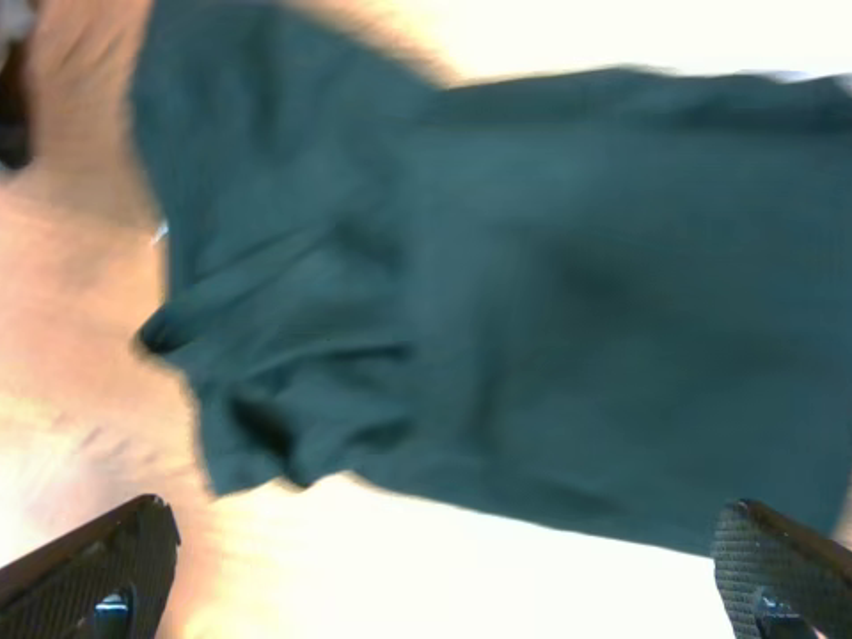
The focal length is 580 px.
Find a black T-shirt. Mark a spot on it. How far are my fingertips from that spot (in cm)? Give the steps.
Where the fingertips would meet: pixel (442, 528), depth ≈ 9.5 cm
Black T-shirt: pixel (526, 307), depth ≈ 29.1 cm
Ahead = object depth - fingertip depth = 29.1 - 9.5 = 19.6 cm
Right of the fingertips ≈ 4.2 cm
Down from the fingertips ≈ -3.9 cm
Distance = √(ahead² + right² + down²) = √(19.6² + 4.2² + (-3.9)²) = 20.4 cm
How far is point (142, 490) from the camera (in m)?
0.439
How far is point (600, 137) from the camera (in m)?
0.259
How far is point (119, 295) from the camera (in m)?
0.399
